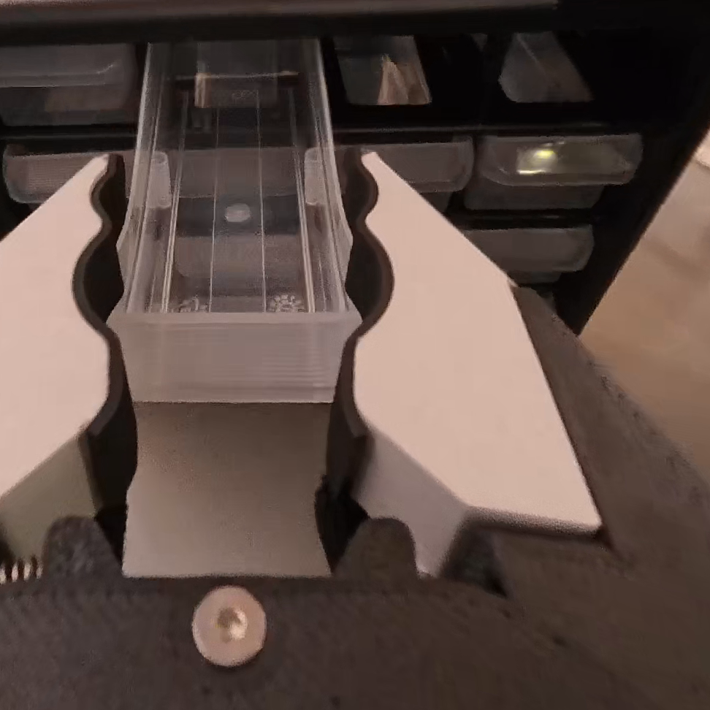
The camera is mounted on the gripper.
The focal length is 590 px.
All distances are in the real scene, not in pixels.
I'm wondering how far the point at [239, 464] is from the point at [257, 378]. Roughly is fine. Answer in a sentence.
In the real scene, the point at [257, 378] and the point at [239, 464] are separated by 19 centimetres, point to point.

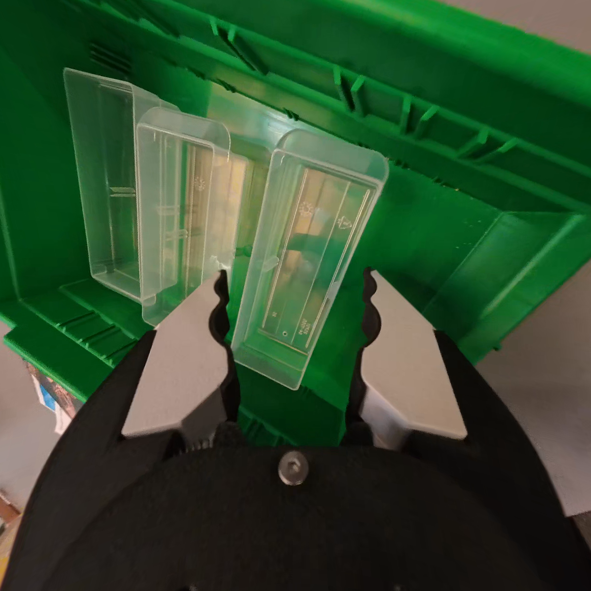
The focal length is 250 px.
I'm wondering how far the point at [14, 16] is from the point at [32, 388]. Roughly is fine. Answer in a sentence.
In the real scene, the point at [32, 388] and the point at [14, 16] are separated by 55 centimetres, point to point.

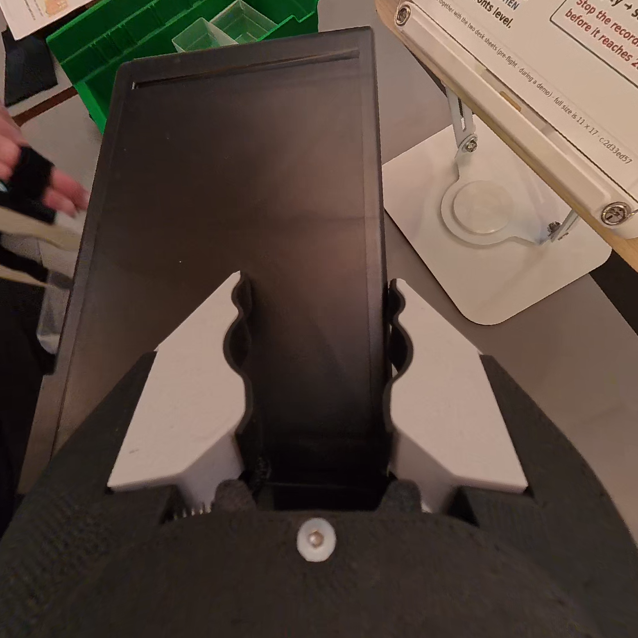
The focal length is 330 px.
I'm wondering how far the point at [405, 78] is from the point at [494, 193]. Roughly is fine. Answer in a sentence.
In the real scene, the point at [494, 193] and the point at [405, 78] are separated by 21 centimetres, point to point.

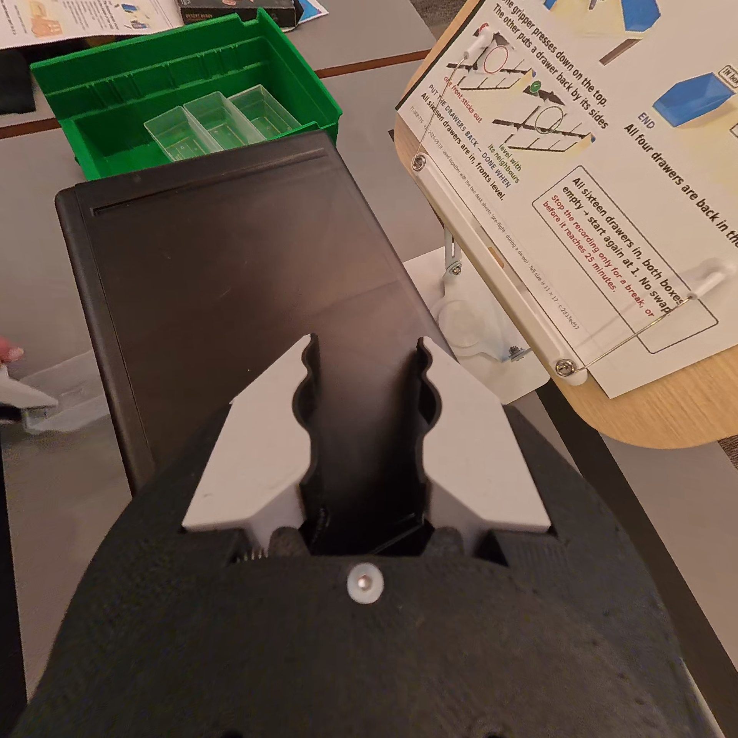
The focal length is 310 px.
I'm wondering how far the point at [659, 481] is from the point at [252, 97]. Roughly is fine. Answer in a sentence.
In the real scene, the point at [252, 97] and the point at [659, 481] are separated by 74 centimetres, point to point.

